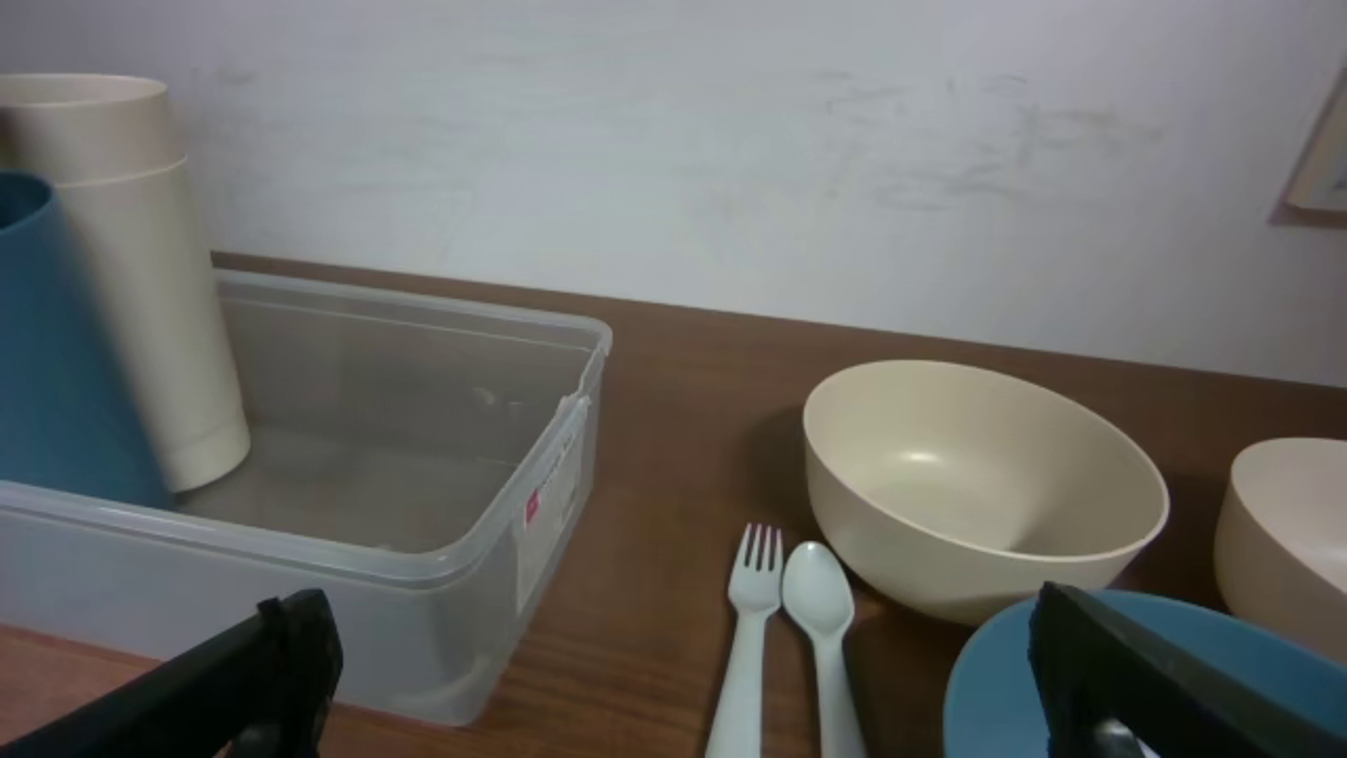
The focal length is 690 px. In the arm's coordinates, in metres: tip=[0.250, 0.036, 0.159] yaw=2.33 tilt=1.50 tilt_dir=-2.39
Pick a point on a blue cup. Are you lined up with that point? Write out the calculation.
Blue cup: pixel (32, 346)
Spot straight below the gripper: below the picture
Offset right in the picture ≈ -0.229 m
Offset up in the picture ≈ 0.152 m
Picture right, in the arm's axes = (cos(yaw), sin(yaw)) = (cos(2.33), sin(2.33)) = (-0.688, 0.725)
Picture up, in the arm's axes = (-sin(yaw), cos(yaw)) = (-0.725, -0.688)
Move = offset right * picture right + offset up * picture up = -0.229 * (-0.688, 0.725) + 0.152 * (-0.725, -0.688) = (0.047, -0.271) m
New position = tip + move = (0.250, 0.036) + (0.047, -0.271) = (0.297, -0.235) m
Distance to move = sqrt(0.047^2 + (-0.271)^2) = 0.275 m
Lined up (within 0.02 m)? 0.275 >= 0.02, so no
